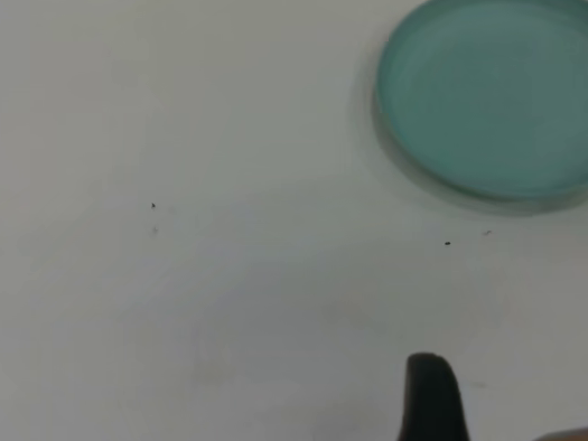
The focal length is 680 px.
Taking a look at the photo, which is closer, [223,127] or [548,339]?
[548,339]

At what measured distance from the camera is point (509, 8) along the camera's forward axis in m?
0.555

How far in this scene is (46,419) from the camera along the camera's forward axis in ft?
1.434

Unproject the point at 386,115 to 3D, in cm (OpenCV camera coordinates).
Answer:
(6.8, -7.7, 50.2)

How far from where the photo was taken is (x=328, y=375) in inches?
17.00

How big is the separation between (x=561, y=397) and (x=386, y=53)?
277mm

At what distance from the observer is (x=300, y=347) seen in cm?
44.2

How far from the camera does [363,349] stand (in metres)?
0.437

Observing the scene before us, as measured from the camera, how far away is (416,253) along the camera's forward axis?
1.527ft

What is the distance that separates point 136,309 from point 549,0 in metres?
0.402

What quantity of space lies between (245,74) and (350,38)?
0.292ft

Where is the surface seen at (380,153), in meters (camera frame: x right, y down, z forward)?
(0.064, -0.049, 0.505)

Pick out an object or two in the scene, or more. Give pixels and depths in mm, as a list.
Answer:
- green plate (516, 87): 521 mm

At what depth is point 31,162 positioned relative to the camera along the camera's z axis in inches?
20.88

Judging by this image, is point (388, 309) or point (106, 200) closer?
point (388, 309)

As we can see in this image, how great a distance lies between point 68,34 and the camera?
0.590 m

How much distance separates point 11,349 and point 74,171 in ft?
0.453
